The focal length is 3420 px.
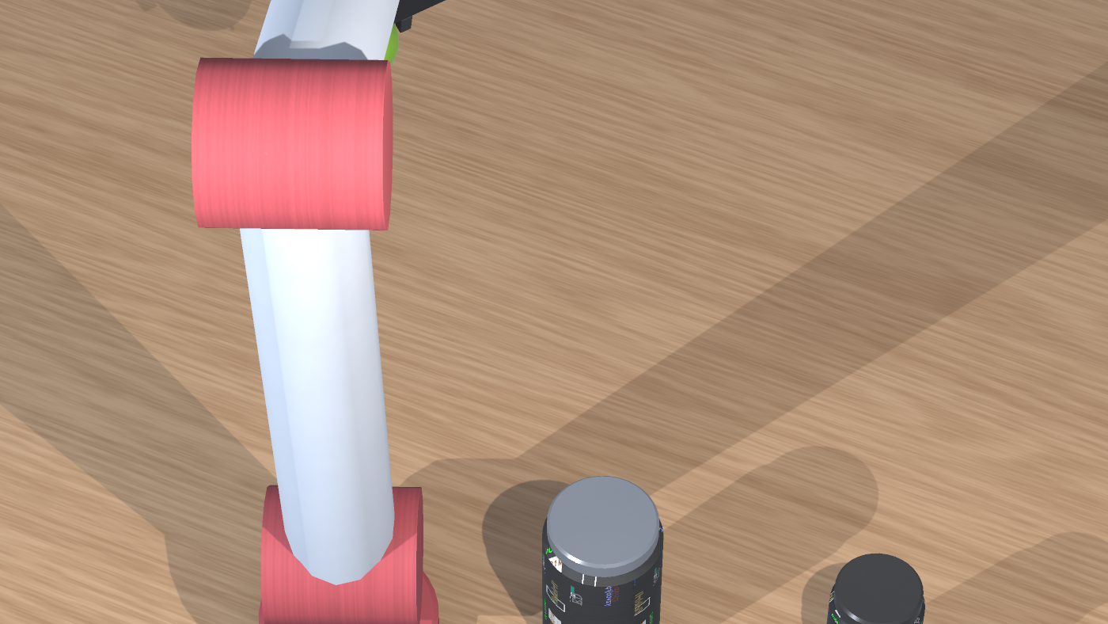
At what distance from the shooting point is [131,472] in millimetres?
2631

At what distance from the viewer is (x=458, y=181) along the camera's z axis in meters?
2.812

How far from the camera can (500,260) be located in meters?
2.761

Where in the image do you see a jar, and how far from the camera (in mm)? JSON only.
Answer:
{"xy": [601, 555], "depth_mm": 2402}

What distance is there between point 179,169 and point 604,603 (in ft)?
2.018

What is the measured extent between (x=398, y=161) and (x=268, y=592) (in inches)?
20.91

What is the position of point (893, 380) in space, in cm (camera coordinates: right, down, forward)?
(26.7, 5.4, 268.6)

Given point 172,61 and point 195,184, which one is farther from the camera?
point 172,61

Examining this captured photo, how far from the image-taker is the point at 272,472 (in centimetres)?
263.1

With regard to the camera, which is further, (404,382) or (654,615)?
(404,382)

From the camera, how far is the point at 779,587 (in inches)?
101.00

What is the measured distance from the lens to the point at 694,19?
292.5 centimetres

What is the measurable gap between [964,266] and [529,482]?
410 mm

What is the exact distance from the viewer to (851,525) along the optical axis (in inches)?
102.37

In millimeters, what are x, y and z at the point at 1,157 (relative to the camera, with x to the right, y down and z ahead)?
(-456, -127, 2828)

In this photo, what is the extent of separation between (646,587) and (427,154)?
541 mm

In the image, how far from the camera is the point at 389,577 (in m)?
2.405

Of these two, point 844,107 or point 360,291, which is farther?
point 844,107
